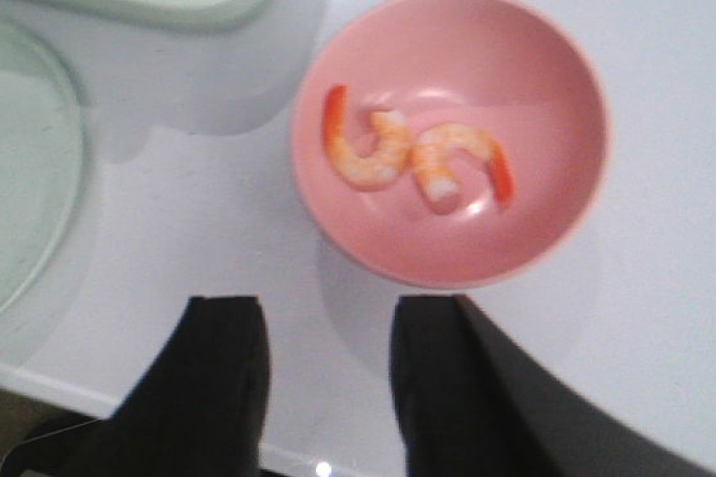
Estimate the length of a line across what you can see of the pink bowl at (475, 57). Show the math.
Real size ≈ 13.1 cm
Edge pixels: (341, 31), (555, 244)
Size in pixels = √((555 - 341)² + (244 - 31)²) = 302 px
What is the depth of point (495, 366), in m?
0.09
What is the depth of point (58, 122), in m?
0.35
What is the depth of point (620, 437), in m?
0.07
